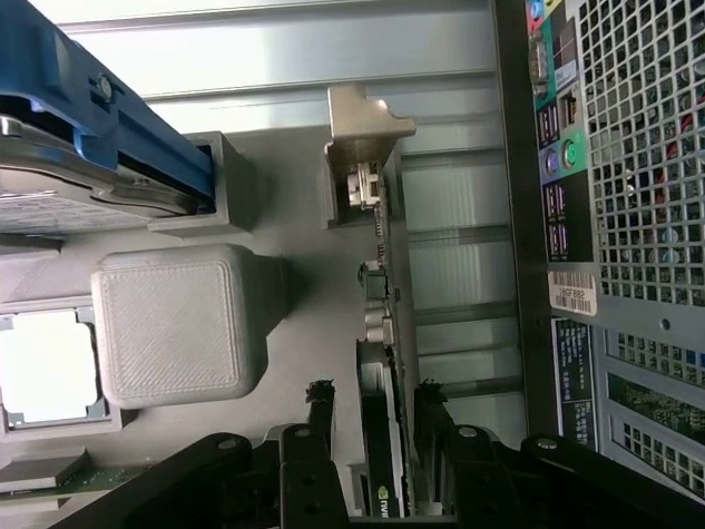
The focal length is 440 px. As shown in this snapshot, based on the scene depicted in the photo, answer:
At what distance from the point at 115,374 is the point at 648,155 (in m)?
0.159

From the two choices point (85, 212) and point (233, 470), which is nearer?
point (233, 470)

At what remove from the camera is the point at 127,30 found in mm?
219

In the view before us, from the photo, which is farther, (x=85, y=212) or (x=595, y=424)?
(x=595, y=424)

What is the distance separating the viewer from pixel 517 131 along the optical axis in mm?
208

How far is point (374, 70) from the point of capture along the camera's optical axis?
8.76 inches

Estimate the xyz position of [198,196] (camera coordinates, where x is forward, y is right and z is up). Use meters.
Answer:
(0.166, -0.058, 0.026)

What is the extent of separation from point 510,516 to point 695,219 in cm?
10.3

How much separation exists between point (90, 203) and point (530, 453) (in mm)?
137

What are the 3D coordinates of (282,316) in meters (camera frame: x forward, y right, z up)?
(0.199, -0.032, -0.024)

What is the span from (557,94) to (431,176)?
66 mm

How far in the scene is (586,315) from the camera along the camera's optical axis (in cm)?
18.2

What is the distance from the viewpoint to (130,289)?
0.077m

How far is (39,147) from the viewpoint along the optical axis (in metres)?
0.084

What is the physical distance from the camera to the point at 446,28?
0.728 feet

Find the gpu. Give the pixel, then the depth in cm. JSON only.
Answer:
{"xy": [387, 332], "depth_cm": 14.7}

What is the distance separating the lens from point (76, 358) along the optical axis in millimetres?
195

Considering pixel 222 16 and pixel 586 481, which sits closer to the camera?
pixel 586 481

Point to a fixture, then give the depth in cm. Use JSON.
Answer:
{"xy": [303, 332], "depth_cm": 21.8}
